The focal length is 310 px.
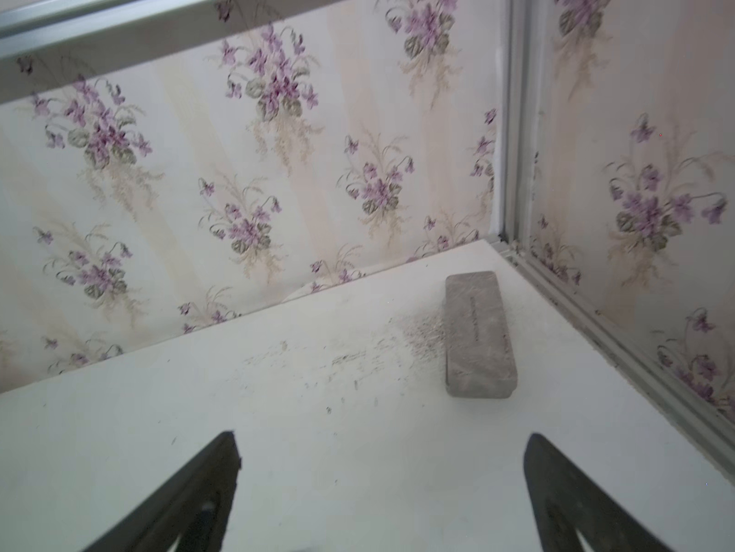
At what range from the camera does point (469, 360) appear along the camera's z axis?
0.318m

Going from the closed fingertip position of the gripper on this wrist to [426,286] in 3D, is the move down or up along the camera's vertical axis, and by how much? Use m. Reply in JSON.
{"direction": "up", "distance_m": 0.035}

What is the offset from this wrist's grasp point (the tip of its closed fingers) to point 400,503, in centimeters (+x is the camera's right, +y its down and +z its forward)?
(2.6, 13.1, 16.9)

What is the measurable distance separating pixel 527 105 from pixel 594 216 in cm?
18.2

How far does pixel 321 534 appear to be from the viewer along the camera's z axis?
26.1 cm

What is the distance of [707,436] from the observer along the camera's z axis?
0.879 ft

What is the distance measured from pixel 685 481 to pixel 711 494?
14 millimetres

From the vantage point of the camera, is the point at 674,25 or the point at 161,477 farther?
the point at 161,477

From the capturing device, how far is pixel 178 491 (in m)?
0.072

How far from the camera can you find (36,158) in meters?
0.404

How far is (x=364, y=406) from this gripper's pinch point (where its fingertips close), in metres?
0.261

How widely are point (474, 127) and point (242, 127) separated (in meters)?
0.357

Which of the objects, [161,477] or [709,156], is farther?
[161,477]

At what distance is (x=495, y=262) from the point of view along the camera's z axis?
0.489 m

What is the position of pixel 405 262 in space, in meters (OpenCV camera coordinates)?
(0.075, -0.024, 0.593)

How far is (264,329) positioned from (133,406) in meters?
0.186

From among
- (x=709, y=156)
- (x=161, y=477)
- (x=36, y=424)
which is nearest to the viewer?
(x=709, y=156)

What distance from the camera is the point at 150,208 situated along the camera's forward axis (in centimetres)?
46.3

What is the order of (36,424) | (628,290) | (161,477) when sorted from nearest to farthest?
(161,477)
(628,290)
(36,424)

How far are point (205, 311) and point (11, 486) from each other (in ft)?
0.931

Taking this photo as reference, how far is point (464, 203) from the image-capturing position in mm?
564

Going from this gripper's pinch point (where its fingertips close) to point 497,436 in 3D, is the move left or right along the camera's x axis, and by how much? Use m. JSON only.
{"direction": "right", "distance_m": 0.120}

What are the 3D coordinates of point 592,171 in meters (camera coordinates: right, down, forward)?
(0.276, -0.119, 0.373)

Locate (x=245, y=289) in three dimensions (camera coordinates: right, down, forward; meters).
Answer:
(-0.217, 0.022, 0.557)

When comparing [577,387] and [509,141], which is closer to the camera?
[577,387]

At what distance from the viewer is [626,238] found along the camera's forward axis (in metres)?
0.350

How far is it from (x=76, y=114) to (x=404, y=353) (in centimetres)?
49.5
